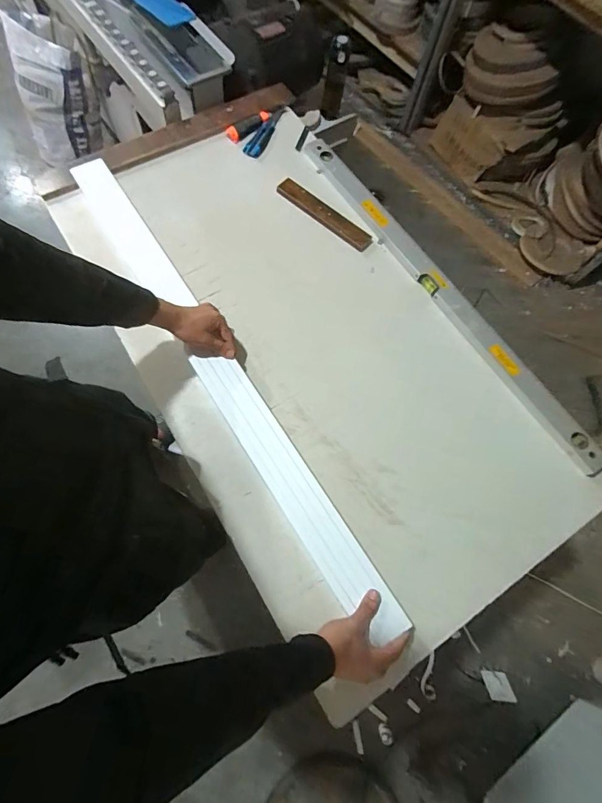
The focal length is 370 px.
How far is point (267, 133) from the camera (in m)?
0.979
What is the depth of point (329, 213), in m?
0.891
